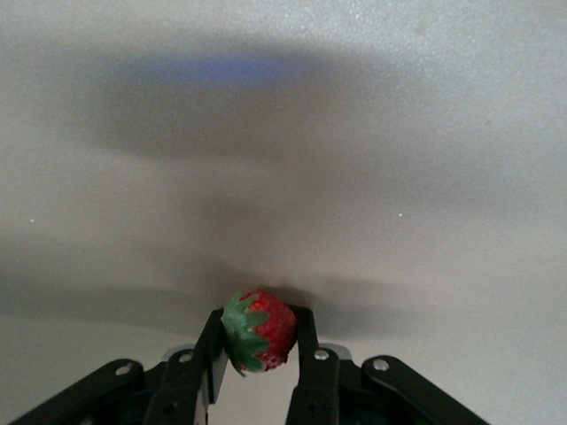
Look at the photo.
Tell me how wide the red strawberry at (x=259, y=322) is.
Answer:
2.7 cm
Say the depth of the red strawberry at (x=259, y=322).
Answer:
12.6 cm
